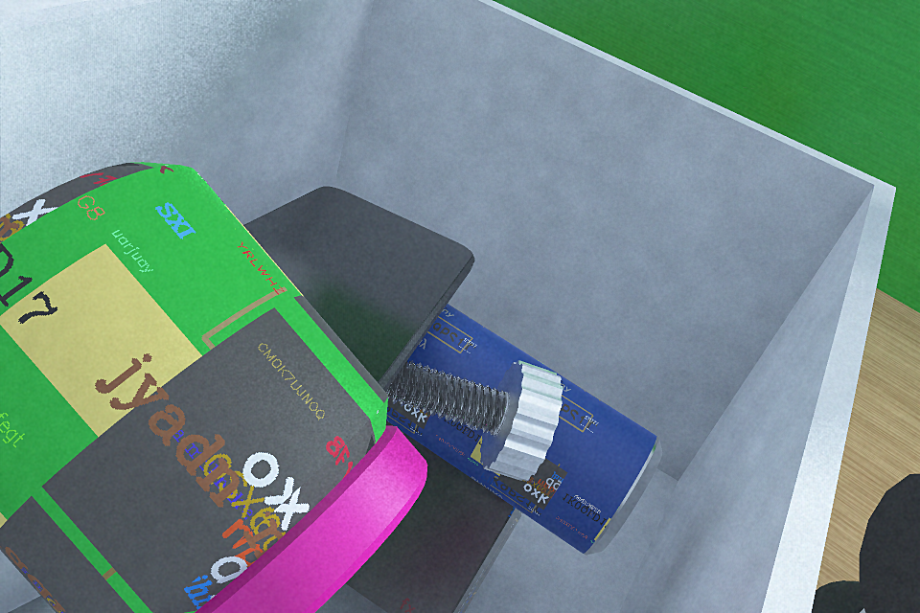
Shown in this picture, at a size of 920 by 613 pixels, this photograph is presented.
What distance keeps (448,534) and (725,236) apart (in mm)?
215

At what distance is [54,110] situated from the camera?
0.312 metres

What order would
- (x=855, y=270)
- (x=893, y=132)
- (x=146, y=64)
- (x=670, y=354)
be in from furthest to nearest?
(x=893, y=132) > (x=670, y=354) > (x=146, y=64) > (x=855, y=270)

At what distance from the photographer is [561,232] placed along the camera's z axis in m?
0.480

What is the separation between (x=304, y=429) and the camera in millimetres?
162

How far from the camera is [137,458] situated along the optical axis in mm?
150

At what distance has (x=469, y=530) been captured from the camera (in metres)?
0.342

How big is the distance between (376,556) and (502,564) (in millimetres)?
111

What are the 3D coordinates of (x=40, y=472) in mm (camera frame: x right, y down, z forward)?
(-76, 30, 151)

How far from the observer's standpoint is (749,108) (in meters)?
0.823

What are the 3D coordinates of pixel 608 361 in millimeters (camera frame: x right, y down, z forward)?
(89, 33, 504)

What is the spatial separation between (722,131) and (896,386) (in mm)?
381

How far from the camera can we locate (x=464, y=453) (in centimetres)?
31.2

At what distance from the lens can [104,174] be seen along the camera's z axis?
0.167 metres

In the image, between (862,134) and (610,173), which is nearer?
(610,173)

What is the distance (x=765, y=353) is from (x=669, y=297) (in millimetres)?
59

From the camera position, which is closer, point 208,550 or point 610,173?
point 208,550

